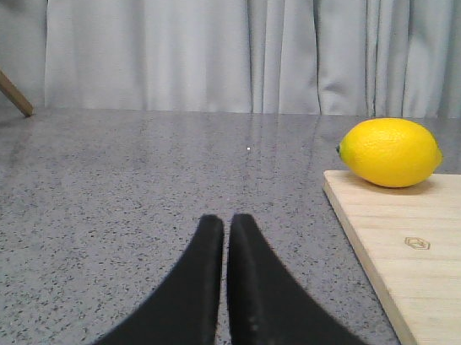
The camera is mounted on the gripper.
> the lemon how wide
Tell me briefly.
6.3 cm, roughly.
> ok so the small logo and the lemon, which one is further away from the camera in this shot
Tell me briefly.
Looks like the lemon.
